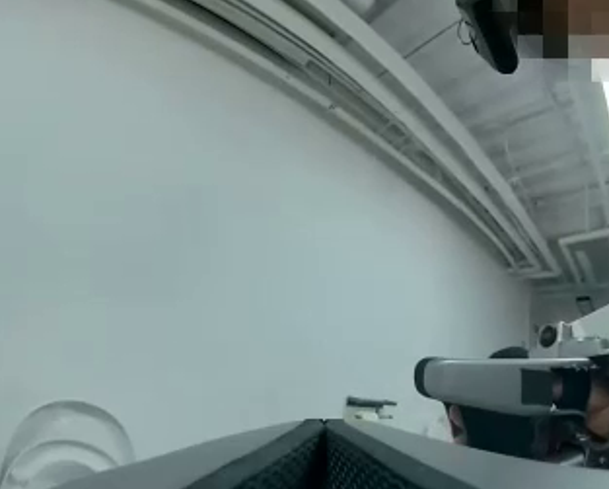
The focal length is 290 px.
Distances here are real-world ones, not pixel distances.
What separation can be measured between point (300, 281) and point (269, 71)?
1.052 metres

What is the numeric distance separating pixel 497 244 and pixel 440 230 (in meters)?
0.828

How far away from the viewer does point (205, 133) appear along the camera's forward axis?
3.931ft

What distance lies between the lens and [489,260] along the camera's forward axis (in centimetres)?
260.7

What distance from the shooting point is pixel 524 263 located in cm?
275.6

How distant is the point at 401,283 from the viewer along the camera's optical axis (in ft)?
5.606

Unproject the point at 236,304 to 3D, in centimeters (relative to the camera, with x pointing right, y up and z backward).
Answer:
(-26.7, -23.3, -111.2)

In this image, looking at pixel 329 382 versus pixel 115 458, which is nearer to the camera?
pixel 115 458

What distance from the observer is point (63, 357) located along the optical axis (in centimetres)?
73.2

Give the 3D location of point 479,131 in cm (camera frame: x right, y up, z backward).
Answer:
(121.6, 81.9, -183.7)

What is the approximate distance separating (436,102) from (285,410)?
1.662m

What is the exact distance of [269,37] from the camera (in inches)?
53.07

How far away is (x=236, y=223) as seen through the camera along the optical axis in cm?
119.5

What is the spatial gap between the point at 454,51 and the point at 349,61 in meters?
0.667

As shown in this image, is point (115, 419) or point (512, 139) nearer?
point (115, 419)

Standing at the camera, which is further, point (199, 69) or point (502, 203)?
point (502, 203)

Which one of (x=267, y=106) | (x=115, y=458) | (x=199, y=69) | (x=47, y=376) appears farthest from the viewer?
(x=267, y=106)

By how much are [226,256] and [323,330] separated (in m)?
0.560

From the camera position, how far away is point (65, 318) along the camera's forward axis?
0.766 meters

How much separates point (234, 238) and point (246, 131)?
520 millimetres

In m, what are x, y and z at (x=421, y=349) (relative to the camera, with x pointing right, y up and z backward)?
(0.739, -0.657, -1.698)

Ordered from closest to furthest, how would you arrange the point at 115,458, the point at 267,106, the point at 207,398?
the point at 115,458
the point at 207,398
the point at 267,106

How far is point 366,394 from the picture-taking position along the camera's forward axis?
1.368 meters
